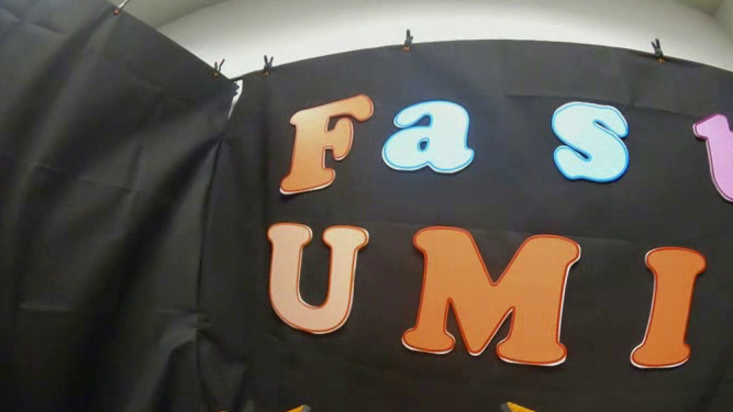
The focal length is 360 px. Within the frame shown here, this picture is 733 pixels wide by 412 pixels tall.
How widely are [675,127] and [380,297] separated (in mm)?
851

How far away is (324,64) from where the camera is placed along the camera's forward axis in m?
1.055

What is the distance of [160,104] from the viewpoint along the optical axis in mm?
943

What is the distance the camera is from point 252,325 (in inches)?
36.75

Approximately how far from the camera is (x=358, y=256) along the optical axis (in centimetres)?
82.6

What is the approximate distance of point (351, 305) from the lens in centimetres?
80.6

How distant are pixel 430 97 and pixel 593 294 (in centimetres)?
65.3

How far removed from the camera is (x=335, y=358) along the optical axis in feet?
2.603

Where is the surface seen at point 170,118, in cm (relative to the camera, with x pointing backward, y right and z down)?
(-97.8, -61.0, -33.5)

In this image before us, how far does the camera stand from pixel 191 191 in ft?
3.364

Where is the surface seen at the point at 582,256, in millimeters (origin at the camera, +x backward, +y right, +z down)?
(-625, 434, 104)

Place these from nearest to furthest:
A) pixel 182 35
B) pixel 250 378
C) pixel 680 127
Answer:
1. pixel 680 127
2. pixel 250 378
3. pixel 182 35

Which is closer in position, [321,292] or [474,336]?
[474,336]

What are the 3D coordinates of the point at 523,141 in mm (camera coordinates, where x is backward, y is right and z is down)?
(-739, 341, -177)

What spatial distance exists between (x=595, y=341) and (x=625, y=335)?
71 millimetres

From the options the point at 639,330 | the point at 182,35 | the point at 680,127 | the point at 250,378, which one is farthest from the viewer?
the point at 182,35

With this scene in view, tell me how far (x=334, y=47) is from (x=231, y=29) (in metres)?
0.680

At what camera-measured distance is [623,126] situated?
653 millimetres

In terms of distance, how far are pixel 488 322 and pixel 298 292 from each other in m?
0.472

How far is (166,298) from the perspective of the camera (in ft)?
2.921

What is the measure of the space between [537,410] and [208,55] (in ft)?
6.105

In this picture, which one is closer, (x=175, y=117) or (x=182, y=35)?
(x=175, y=117)
